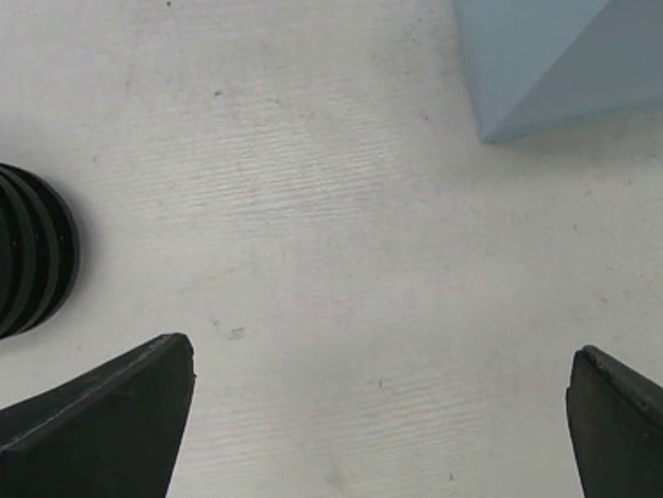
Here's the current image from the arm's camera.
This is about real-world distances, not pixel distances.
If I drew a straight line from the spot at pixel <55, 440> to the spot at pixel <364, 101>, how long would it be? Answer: 31.1cm
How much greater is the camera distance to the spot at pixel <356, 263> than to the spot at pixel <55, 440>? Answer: 28.7cm
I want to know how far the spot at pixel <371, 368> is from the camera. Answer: 38.1cm
